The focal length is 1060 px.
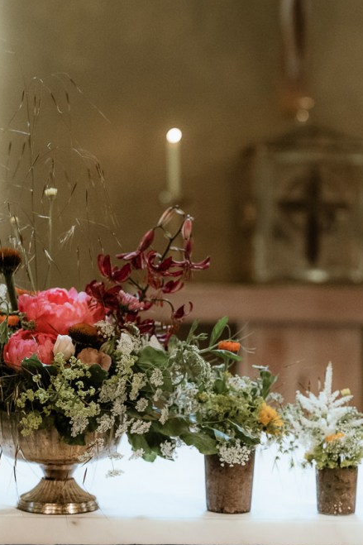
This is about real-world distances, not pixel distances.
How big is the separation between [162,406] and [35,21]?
351cm

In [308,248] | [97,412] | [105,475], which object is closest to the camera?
[97,412]

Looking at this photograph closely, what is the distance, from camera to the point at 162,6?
15.9 ft

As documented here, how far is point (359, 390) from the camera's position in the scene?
454 cm

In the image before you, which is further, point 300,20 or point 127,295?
point 300,20

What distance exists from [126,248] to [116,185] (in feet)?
1.17

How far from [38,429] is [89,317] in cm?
18

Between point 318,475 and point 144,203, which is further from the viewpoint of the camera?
point 144,203

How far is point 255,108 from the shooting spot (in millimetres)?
4877

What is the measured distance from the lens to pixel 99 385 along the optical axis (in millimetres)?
1543

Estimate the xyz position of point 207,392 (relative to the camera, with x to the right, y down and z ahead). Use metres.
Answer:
(0.04, 0.18, 1.62)

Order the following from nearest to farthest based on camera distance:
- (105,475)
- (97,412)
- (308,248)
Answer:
(97,412) → (105,475) → (308,248)

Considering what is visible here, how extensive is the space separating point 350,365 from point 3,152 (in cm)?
169

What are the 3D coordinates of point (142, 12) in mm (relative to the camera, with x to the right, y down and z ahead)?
(-178, -1192, 4827)

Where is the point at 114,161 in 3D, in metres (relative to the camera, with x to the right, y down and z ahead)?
(-0.30, -0.50, 4.82)

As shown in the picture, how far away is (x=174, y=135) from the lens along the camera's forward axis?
409cm

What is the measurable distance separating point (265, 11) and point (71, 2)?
897mm

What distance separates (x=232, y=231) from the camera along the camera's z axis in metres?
4.85

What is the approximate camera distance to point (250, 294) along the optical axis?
169 inches

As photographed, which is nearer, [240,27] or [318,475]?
[318,475]

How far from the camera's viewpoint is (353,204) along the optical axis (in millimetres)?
4575

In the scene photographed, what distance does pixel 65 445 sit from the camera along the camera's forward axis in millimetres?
1593

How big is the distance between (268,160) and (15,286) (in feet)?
9.44
